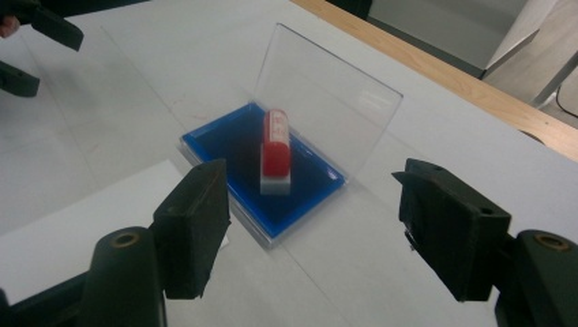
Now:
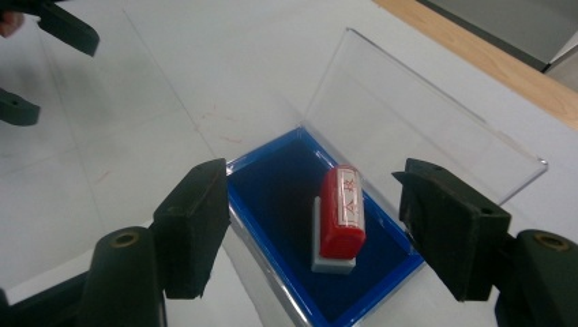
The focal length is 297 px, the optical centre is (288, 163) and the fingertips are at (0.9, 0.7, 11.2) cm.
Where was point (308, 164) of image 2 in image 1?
[258, 127]
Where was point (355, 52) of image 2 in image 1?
[285, 41]
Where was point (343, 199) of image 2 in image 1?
[272, 127]
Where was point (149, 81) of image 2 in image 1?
[127, 78]
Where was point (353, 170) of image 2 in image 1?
[281, 113]
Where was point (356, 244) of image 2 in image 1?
[284, 158]
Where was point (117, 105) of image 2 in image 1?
[102, 97]
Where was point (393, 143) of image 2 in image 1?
[321, 109]
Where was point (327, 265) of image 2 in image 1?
[270, 183]
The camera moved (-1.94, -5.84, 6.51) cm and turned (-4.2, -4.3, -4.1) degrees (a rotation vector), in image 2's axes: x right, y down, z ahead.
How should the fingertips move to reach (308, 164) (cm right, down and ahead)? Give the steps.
Same point in image 1: (258, 127)
Lens distortion: small
Without the rotation = (258, 127) rotated by (4.2, 4.3, 4.1) degrees = (284, 104)
Parallax in y = 104 - 164 = -60 px
Pixels from centre = 104 - 163 = -59 px
Depth = (focal length · move down - pixels from centre · move ahead) / parallax = (297 · (-5.84) - (-59) · 6.51) / (-60) = (-1734.48 - (-384.09)) / (-60) = -1350.39 / (-60) = 22.5 cm
Right of the camera = (x - centre x) · depth / focal length = (308 - 288) · 22.5 / 297 = 1.5 cm
Down from the camera = (y - centre y) · depth / focal length = (164 - 163) · 22.5 / 297 = 0.1 cm
Offset = (right, down, depth) - fingertips = (1.5, 0.1, 22.5) - (0.9, 0.7, 11.2) = (0.6, -0.6, 11.3) cm
Is that point where the fingertips would close? no
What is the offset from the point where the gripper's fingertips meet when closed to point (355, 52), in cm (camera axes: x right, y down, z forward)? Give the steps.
Same point in image 1: (285, 41)
Lens distortion: small
Without the rotation = (285, 41) rotated by (4.2, 4.3, 4.1) degrees = (317, 15)
Parallax in x = 317 - 355 = -38 px
Pixels from centre = 317 - 288 = 29 px
Depth = (focal length · move right - pixels from centre · move ahead) / parallax = (297 · (-1.94) - 29 · 6.51) / (-38) = (-576.18 - 188.79) / (-38) = -764.97 / (-38) = 20.1 cm
Right of the camera = (x - centre x) · depth / focal length = (355 - 288) · 20.1 / 297 = 4.5 cm
Down from the camera = (y - centre y) · depth / focal length = (52 - 163) · 20.1 / 297 = -7.5 cm
Offset = (right, down, depth) - fingertips = (4.5, -7.5, 20.1) - (0.9, 0.7, 11.2) = (3.6, -8.2, 8.9) cm
Is that point where the fingertips would close? no
